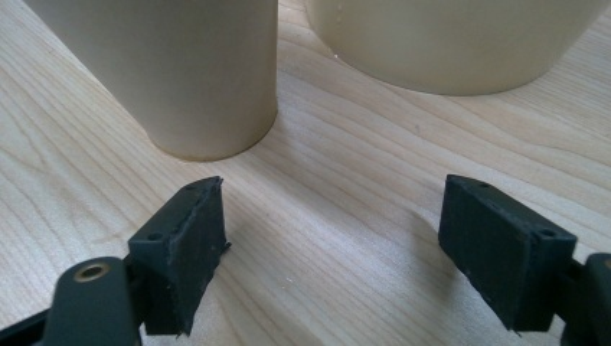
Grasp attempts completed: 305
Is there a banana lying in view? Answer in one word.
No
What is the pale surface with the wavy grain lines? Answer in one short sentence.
It is a wood-grain tabletop.
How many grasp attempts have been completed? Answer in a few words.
305 grasp attempts
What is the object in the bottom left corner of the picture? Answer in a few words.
A black gripper finger
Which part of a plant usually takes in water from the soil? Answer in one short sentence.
The roots usually take in water from the soil.
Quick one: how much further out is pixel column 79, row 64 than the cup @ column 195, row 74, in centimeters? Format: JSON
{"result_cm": 6.4}
